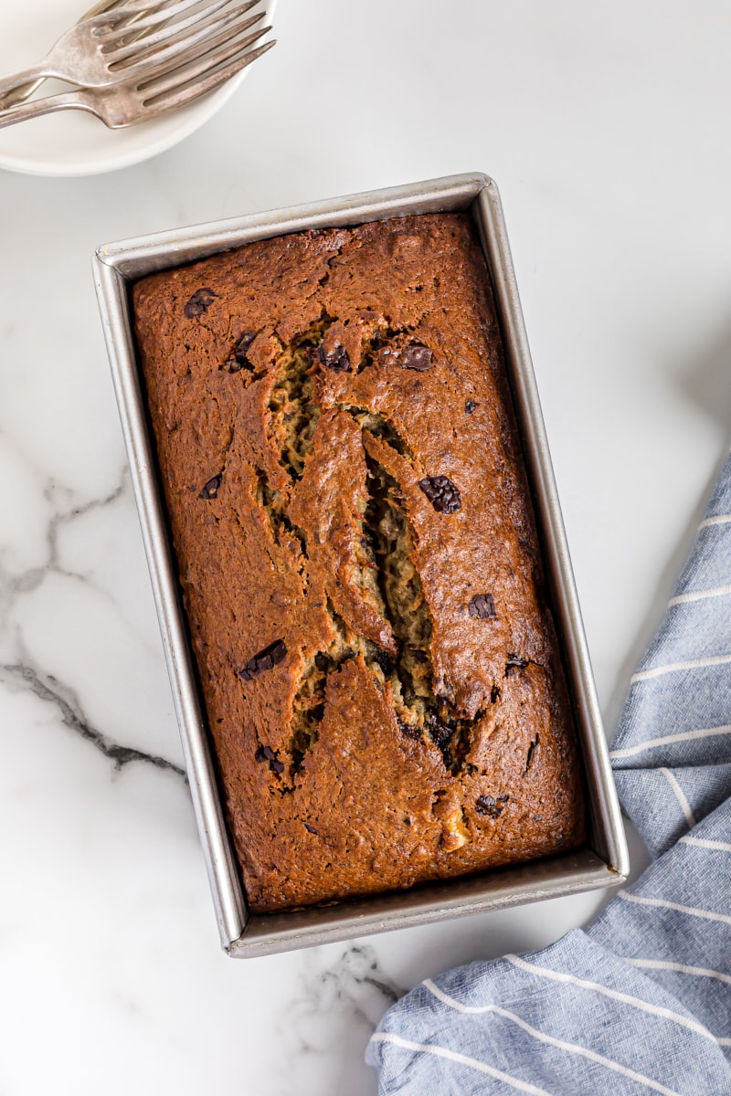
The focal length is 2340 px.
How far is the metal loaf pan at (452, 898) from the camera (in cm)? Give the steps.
Endpoints: (290, 207), (428, 925)
Physical size ≈ 24.3 cm
Size in the image = √((428 - 290)² + (925 - 207)²) = 731 px
Depth = focal length · physical size / size in the image = 2340 · 24.3 / 731 = 77.8 cm
